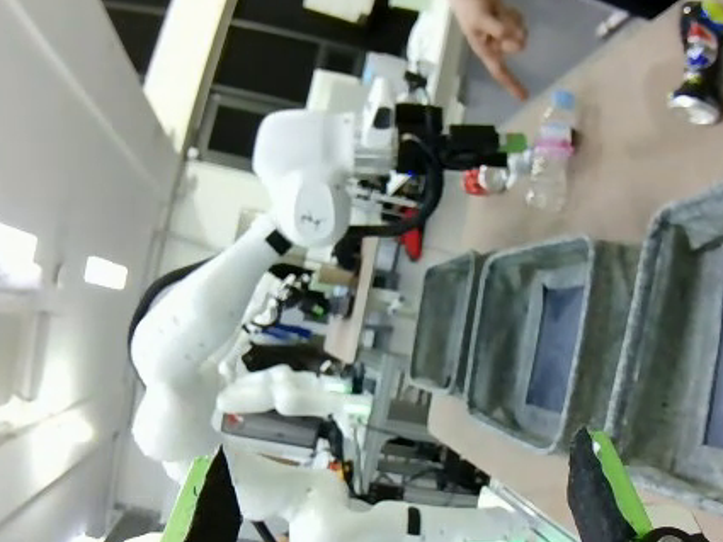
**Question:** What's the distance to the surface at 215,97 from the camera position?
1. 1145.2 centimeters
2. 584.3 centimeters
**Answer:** 2. 584.3 centimeters

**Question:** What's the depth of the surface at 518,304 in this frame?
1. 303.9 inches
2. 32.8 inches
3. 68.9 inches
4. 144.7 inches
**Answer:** 2. 32.8 inches

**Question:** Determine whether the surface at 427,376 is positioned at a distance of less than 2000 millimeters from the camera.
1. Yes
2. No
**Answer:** 1. Yes

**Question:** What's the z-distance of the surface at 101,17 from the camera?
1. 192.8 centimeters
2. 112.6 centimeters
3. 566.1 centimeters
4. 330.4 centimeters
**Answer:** 4. 330.4 centimeters

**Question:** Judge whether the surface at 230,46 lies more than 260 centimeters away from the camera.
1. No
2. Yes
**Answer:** 2. Yes

